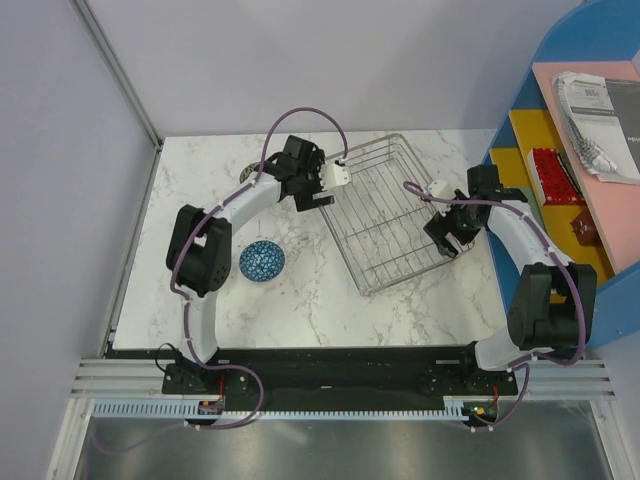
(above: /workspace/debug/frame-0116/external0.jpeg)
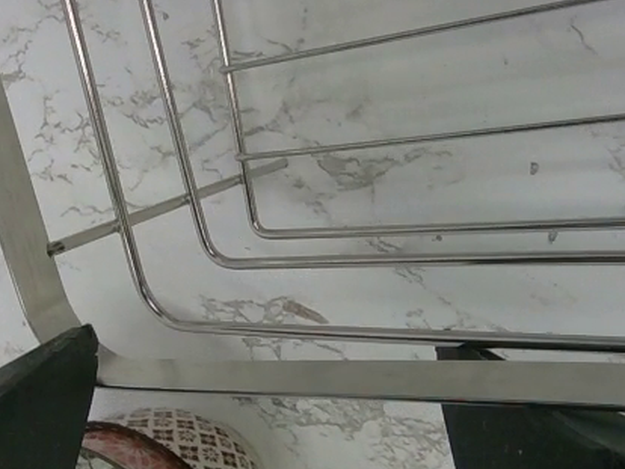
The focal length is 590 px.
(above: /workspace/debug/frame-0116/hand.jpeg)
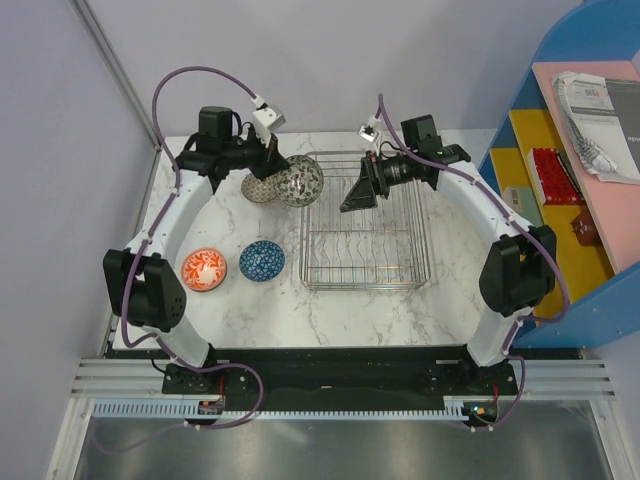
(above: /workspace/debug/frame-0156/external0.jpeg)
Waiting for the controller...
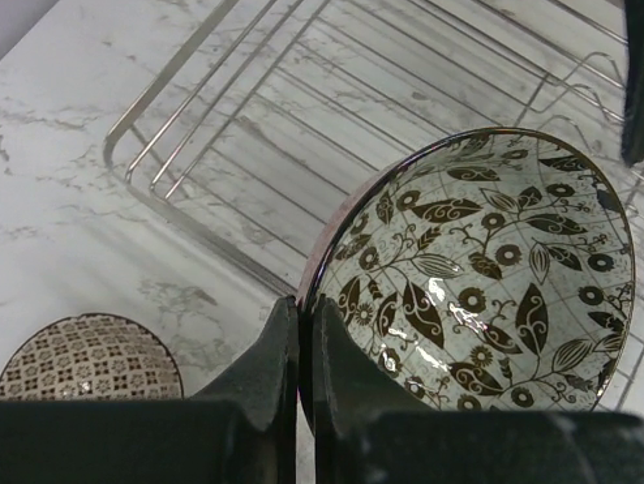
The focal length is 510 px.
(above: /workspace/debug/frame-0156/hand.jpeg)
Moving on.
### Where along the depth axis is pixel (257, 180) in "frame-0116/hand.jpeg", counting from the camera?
That's 23.8cm.

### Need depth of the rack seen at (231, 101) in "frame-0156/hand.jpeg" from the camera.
43.9cm.

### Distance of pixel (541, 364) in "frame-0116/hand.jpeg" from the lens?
It's 10.0cm away.

